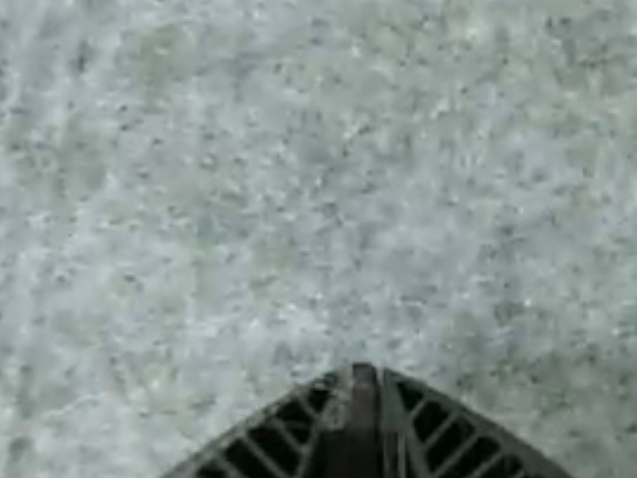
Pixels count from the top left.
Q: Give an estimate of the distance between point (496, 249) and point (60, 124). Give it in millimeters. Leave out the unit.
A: 52
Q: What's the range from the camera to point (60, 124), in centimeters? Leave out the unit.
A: 12.6
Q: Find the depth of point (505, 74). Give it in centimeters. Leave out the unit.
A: 11.5
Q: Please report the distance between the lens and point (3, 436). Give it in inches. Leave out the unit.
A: 5.0
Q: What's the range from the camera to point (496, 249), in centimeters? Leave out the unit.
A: 11.4
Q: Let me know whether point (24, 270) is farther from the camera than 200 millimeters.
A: Nope.
